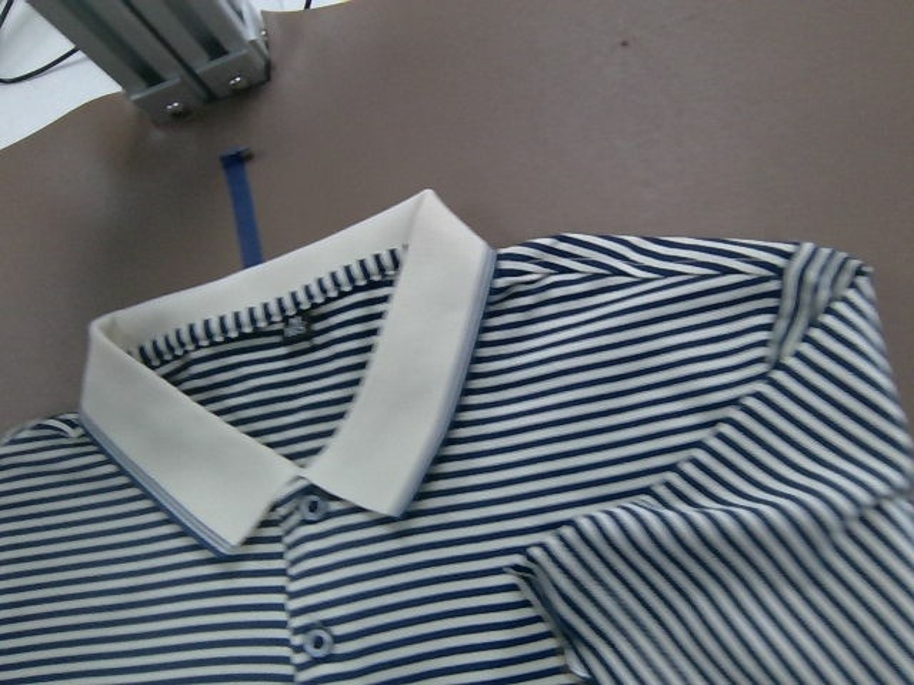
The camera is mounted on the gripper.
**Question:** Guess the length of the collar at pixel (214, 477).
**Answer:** 16.3 cm

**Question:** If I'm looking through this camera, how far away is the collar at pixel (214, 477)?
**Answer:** 27.2 cm

